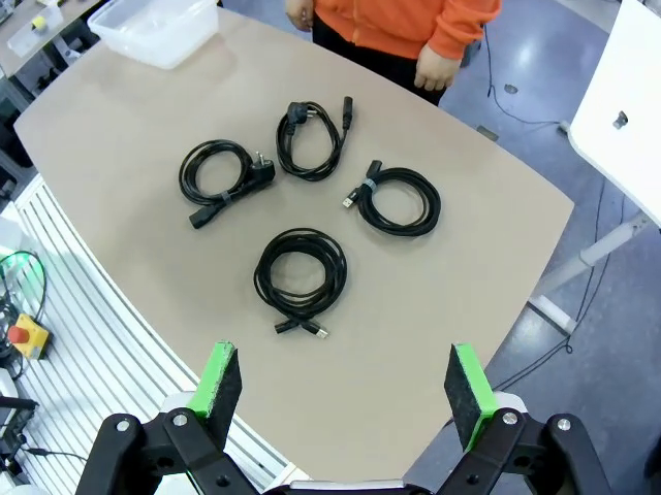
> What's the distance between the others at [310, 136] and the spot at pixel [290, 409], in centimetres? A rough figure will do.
43 centimetres.
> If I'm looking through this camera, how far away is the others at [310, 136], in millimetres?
613 millimetres.
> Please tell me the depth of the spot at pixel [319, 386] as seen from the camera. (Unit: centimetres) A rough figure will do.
48 centimetres.
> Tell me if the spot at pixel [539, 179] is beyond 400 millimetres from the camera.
Yep.
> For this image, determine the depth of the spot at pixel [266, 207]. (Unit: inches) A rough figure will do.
22 inches.
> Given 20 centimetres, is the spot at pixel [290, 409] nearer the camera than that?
Nope.
